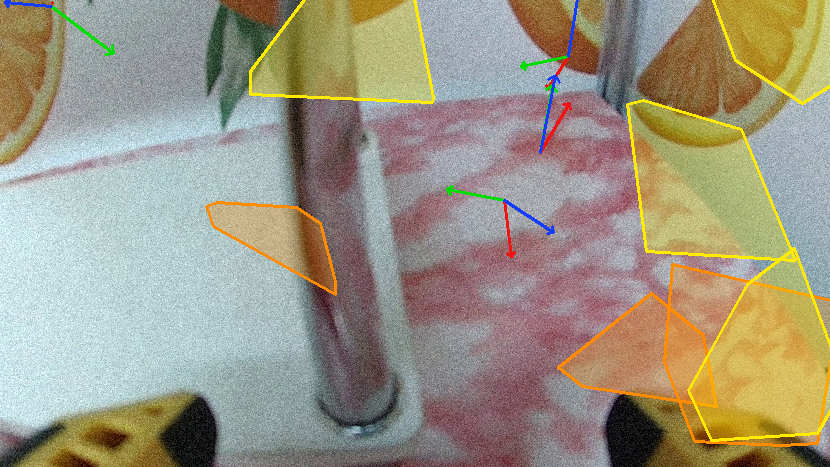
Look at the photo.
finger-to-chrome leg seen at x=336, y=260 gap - 0.042 meters
